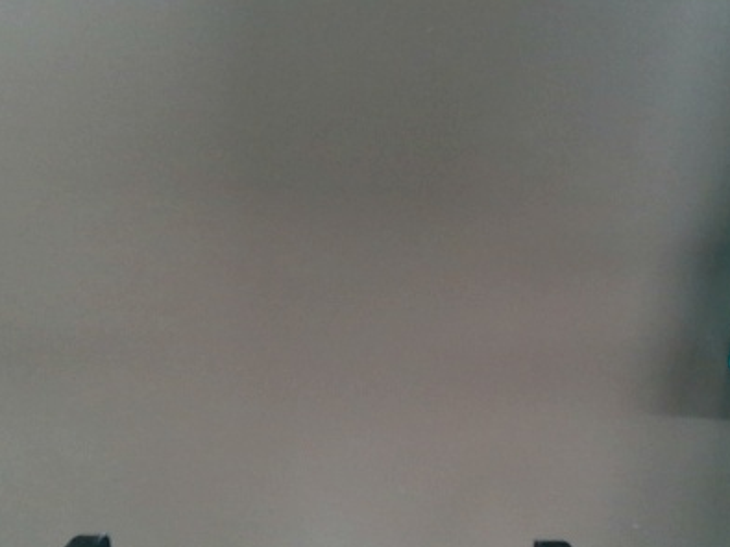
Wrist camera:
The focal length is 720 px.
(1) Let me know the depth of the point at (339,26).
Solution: Somewhere near 522 millimetres.
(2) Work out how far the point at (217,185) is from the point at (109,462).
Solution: Around 271 millimetres, point to point.
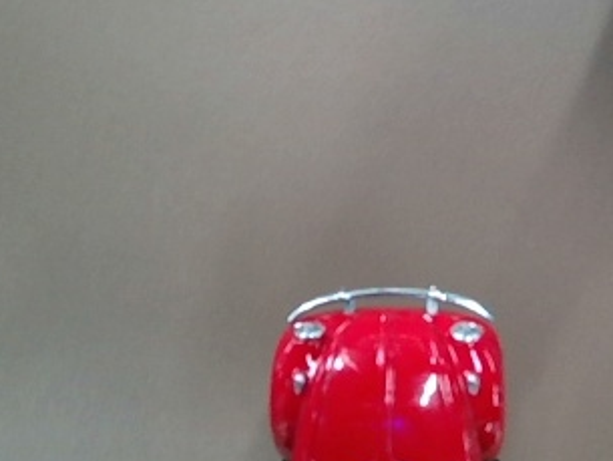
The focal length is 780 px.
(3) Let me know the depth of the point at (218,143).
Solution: Somewhere near 215 millimetres.
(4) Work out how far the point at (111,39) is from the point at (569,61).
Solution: Around 126 millimetres, point to point.
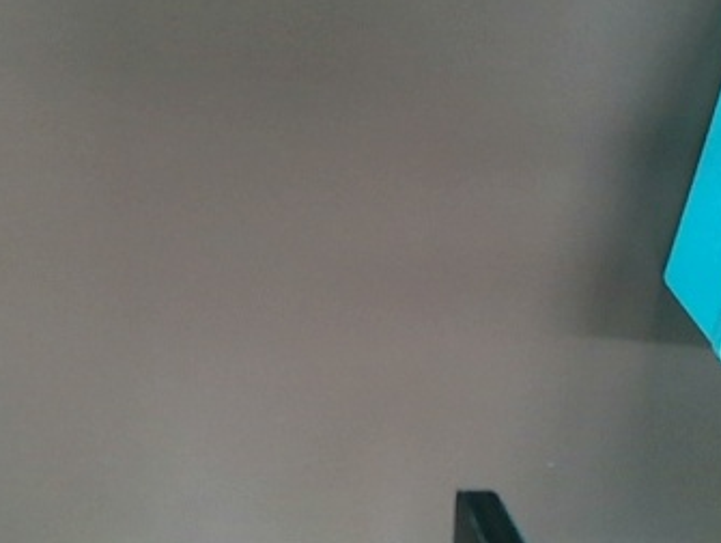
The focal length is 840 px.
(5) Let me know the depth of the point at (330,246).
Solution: Somewhere near 590 millimetres.
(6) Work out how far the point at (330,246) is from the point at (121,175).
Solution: Around 153 millimetres, point to point.
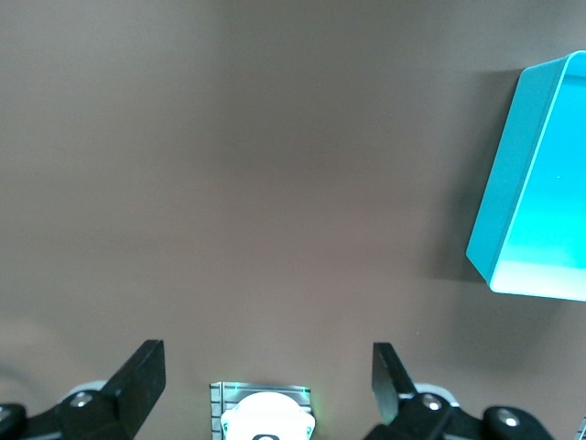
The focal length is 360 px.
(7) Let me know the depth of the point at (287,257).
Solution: Somewhere near 602 millimetres.
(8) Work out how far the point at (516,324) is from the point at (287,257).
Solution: Around 446 millimetres, point to point.
